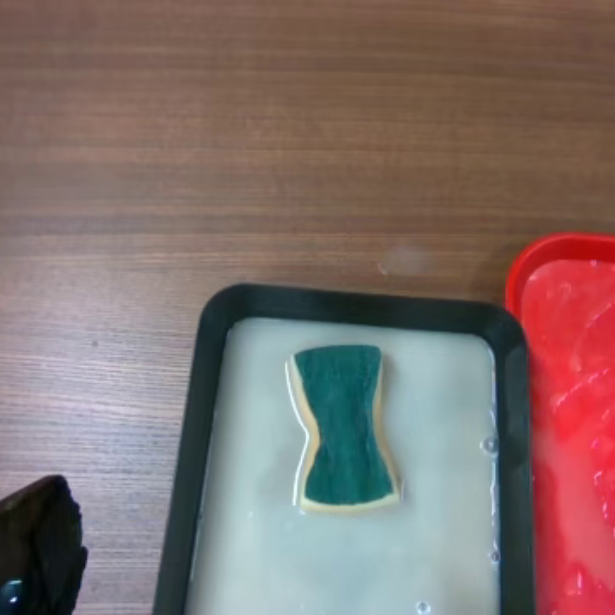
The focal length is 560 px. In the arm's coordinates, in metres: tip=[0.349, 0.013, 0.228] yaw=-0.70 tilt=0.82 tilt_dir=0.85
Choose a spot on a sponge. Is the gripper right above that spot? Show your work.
Sponge: at (345, 484)
Spot straight below the gripper: (343, 514)
Gap right in the picture ≈ 0.001 m
Gap up in the picture ≈ 0.015 m
Picture right, in the arm's axes = (cos(yaw), sin(yaw)) = (cos(-0.70), sin(-0.70)) = (0.765, -0.644)
Picture up, in the arm's axes = (-sin(yaw), cos(yaw)) = (0.644, 0.765)
Move = gap right × picture right + gap up × picture up = 0.001 × (0.765, -0.644) + 0.015 × (0.644, 0.765) = (0.010, 0.011) m
Target = tip + move = (0.349, 0.013) + (0.010, 0.011) = (0.359, 0.024) m
Distance to move = √(0.010² + 0.011²) = 0.015 m
Lined up (within 0.02 m)? 0.015 < 0.02, so yes
